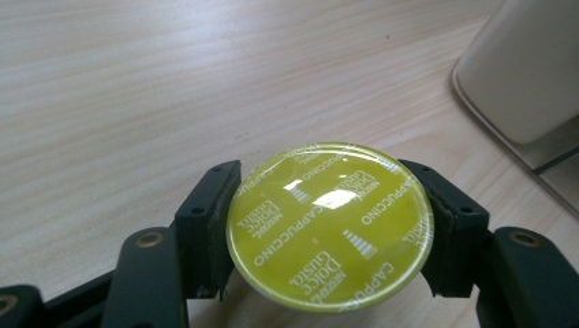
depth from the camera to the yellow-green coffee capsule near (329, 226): 7 centimetres.
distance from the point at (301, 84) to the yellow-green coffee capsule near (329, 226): 11 centimetres.
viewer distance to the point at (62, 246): 10 centimetres.
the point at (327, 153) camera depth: 8 centimetres.
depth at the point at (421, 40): 20 centimetres.
